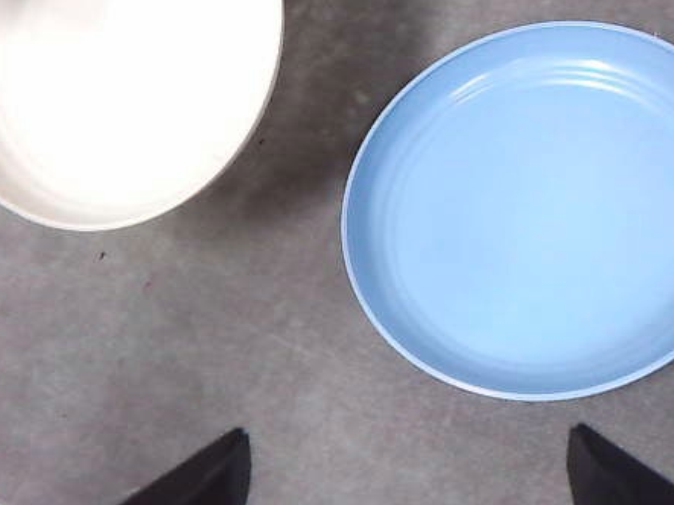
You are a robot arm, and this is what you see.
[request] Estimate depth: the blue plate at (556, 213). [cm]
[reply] 33.9 cm
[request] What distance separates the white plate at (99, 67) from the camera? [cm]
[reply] 38.5 cm
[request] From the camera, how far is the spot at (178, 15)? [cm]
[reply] 36.9 cm
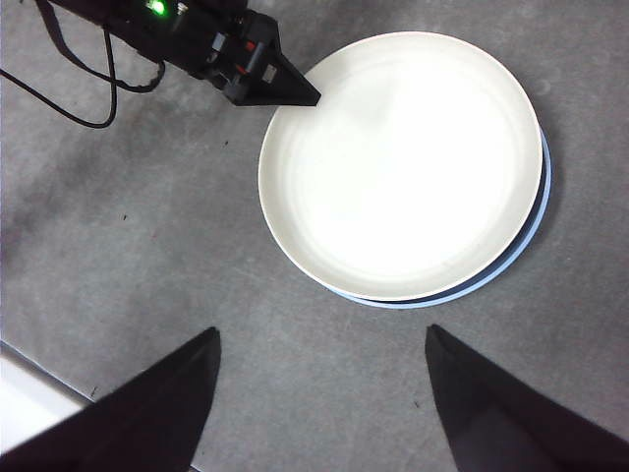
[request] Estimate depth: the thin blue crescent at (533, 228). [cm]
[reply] 29.7 cm
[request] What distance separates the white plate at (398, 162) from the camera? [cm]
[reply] 35.1 cm
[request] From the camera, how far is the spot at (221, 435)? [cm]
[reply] 33.0 cm
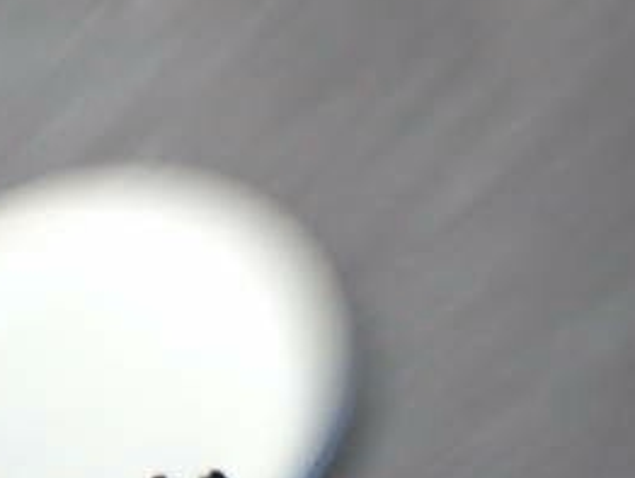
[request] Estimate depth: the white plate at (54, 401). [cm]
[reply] 45.3 cm
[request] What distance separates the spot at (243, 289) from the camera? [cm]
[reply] 49.2 cm
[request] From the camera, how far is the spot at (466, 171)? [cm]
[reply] 57.4 cm
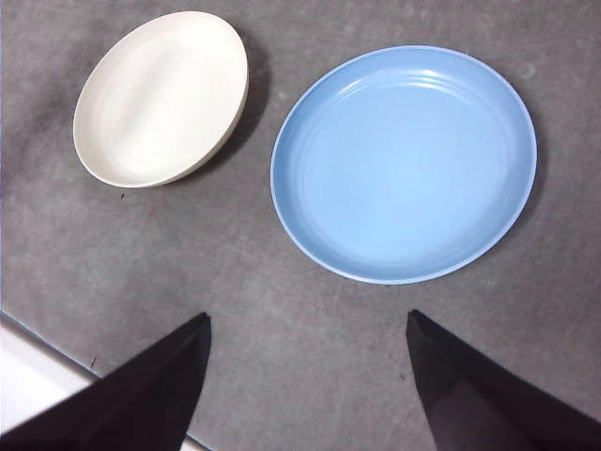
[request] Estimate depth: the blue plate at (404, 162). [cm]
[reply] 34.5 cm
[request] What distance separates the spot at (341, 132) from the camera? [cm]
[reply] 37.1 cm
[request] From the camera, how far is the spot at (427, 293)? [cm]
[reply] 31.1 cm
